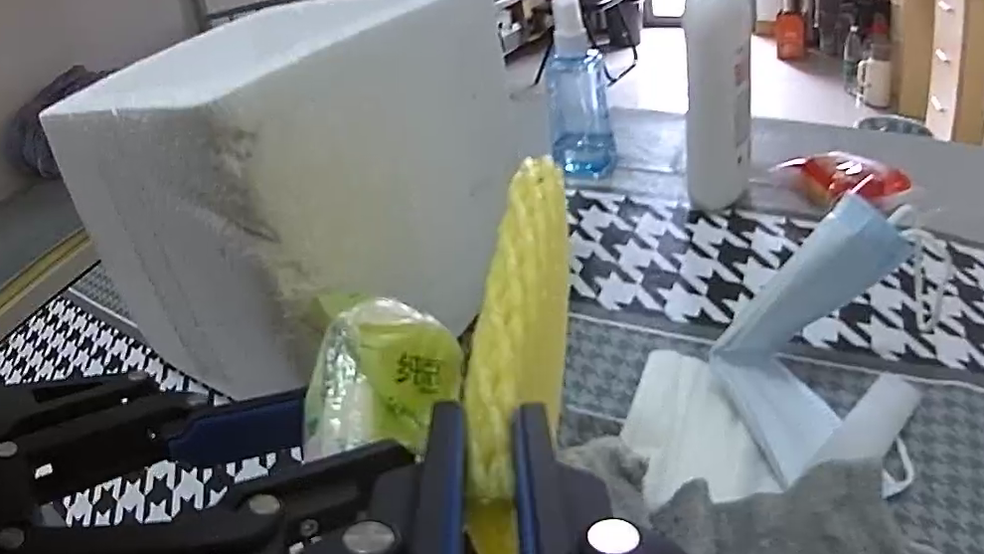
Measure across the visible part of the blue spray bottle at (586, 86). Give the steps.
Actual size ≈ 4.4 cm
Edge pixels: (547, 93), (608, 83)
Size in the image = √((608 − 547)² + (93 − 83)²) = 62 px
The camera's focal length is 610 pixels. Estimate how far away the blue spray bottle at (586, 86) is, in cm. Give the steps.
Depth = focal length × actual size ÷ size in the image = 610 × 4.4 ÷ 62 = 43.3 cm
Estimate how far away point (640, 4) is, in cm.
358.0
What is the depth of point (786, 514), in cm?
15.8
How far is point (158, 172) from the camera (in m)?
0.197
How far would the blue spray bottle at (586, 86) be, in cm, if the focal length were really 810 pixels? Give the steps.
Depth = focal length × actual size ÷ size in the image = 810 × 4.4 ÷ 62 = 57.5 cm
